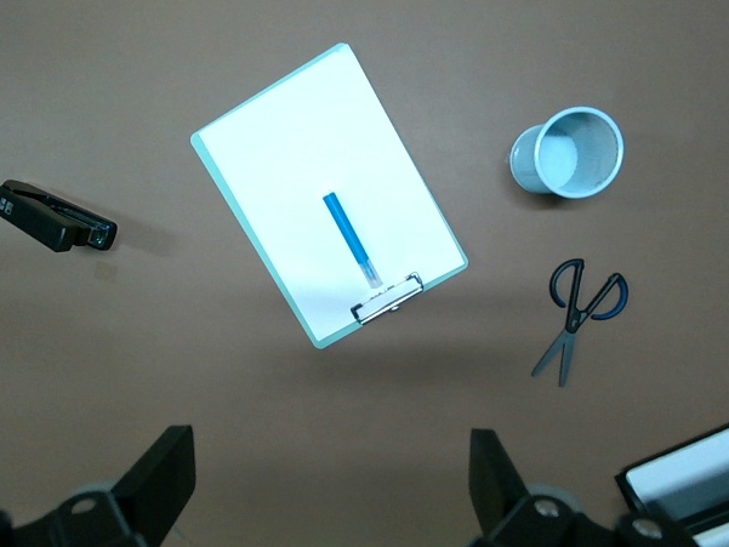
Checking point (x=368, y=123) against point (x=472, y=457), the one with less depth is point (x=472, y=457).
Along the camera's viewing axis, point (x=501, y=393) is 601 millimetres out.
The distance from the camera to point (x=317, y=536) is 638 millimetres.
